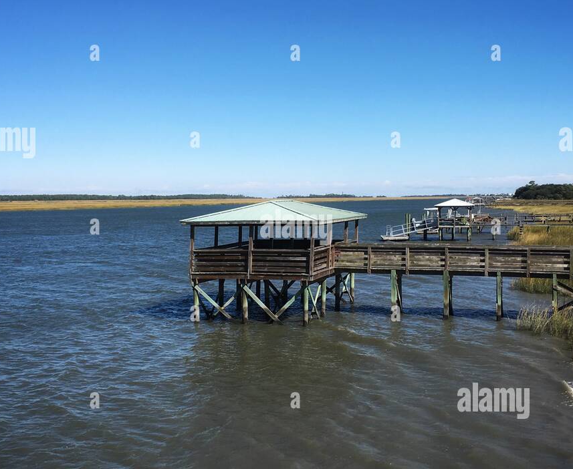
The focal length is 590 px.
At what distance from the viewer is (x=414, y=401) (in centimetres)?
1573

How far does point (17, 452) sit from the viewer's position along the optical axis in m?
13.1

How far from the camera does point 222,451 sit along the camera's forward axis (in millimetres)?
12898

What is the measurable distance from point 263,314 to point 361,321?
183 inches

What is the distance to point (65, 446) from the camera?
13.4 m

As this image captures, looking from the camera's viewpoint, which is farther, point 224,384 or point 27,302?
point 27,302

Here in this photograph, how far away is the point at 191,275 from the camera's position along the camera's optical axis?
25315 mm

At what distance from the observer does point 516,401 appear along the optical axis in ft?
51.0

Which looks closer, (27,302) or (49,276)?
(27,302)

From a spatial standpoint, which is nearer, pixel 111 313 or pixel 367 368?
pixel 367 368

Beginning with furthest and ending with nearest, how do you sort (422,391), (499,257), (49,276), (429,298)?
(49,276) > (429,298) > (499,257) > (422,391)

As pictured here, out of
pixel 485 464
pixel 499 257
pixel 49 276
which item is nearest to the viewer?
pixel 485 464

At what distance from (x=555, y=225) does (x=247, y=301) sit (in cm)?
4500

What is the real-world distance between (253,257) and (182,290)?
12194mm

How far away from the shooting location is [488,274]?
2480 cm

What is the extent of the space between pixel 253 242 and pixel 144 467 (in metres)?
14.7

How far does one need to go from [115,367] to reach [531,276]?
16928mm

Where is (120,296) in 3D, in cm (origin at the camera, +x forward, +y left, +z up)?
(3354, 935, -355)

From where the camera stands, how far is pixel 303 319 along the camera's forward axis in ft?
82.8

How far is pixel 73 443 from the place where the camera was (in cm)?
1358

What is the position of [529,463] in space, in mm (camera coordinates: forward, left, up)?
(12005, -5028, -4735)

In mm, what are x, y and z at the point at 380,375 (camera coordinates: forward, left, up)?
(18132, -2912, -4376)

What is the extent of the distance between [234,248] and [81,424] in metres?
12.2
